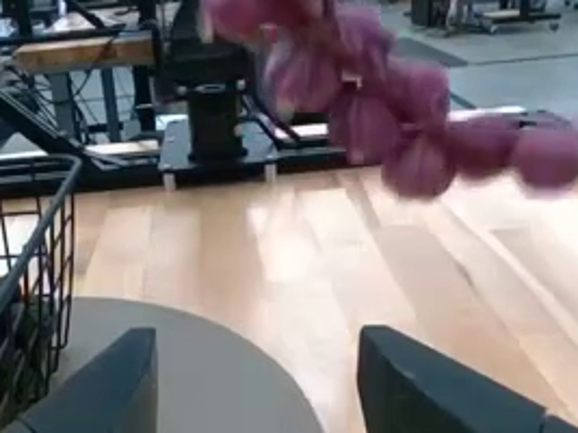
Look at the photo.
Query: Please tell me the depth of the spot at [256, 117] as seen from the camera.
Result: 83.5 centimetres
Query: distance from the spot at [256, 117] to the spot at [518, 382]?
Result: 50.7 centimetres
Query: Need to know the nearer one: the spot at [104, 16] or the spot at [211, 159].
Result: the spot at [211, 159]
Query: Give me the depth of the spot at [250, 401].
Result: 39.4 centimetres
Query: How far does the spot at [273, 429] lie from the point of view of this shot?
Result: 36.9 centimetres
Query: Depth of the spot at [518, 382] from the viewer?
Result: 40.6 centimetres
